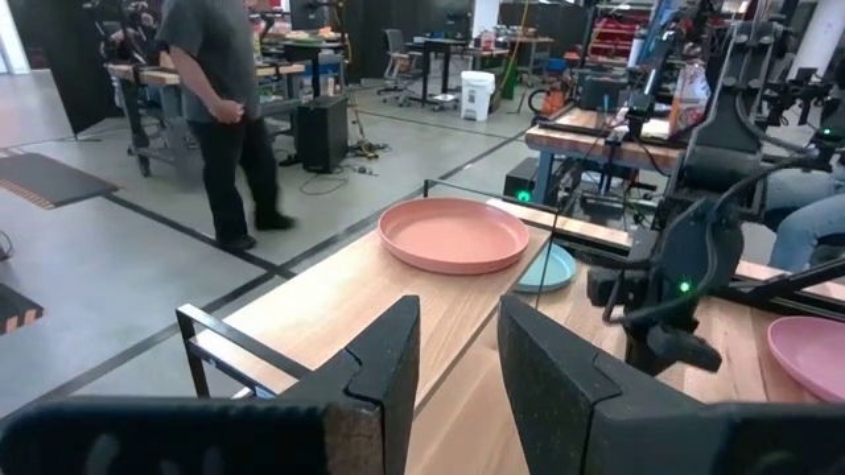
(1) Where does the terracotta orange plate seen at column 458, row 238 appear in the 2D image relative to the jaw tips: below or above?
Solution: above
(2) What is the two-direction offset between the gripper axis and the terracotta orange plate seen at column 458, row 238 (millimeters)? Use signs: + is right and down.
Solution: [31, 130]
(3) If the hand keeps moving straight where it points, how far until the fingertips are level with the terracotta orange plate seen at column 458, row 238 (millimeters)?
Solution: 426
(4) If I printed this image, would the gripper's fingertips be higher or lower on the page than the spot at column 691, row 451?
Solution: higher
